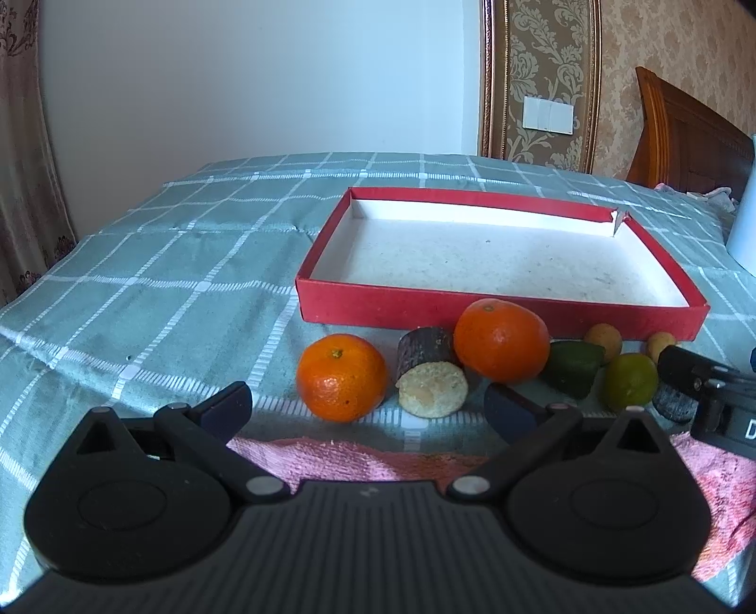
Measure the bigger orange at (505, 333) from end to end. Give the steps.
Real span ≈ 3.3 cm
Edge pixels: (484, 376), (520, 305)
Apparent span = √((520 - 484)² + (376 - 305)²) = 80 px
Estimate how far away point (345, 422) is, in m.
0.17
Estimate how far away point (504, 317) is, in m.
0.13
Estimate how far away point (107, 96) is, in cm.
64.8
